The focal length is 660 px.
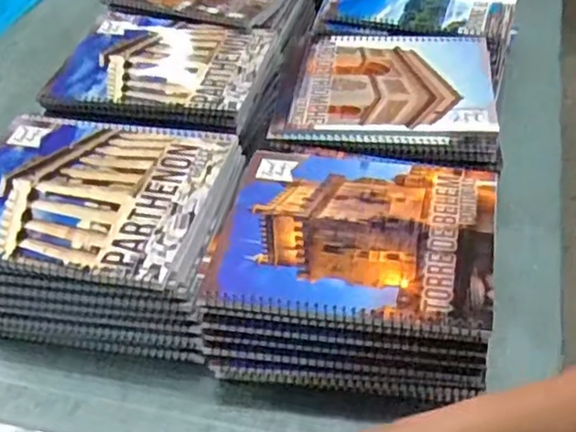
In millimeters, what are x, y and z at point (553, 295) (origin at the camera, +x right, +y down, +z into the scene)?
(230, 69, 559)

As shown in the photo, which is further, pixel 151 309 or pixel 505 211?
pixel 505 211

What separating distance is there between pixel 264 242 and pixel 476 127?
21.1cm

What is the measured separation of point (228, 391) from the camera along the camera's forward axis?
524mm

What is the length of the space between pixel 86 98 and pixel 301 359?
0.333 meters

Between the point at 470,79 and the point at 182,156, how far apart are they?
0.273 metres

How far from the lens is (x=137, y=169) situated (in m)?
0.548

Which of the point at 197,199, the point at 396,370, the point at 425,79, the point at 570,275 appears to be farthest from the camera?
the point at 570,275

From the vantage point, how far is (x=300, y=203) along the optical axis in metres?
0.510

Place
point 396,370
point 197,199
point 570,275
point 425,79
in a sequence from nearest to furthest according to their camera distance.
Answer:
point 396,370
point 197,199
point 425,79
point 570,275

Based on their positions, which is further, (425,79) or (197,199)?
(425,79)

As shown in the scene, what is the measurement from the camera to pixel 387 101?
597 mm

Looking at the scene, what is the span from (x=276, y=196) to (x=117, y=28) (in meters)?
0.336

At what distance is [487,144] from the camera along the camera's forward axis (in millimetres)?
550

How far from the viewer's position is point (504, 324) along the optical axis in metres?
0.550

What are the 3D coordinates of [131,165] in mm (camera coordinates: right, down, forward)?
(-125, -42, 554)

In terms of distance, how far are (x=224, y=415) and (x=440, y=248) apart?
203 millimetres

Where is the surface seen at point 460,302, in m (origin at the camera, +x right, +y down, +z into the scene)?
(0.114, 0.057, 0.434)

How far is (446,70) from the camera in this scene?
61.4 centimetres

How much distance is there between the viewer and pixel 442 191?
0.504 meters

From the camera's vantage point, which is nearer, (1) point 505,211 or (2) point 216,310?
(2) point 216,310

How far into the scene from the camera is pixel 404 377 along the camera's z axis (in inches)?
18.49

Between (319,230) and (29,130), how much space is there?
28.0cm
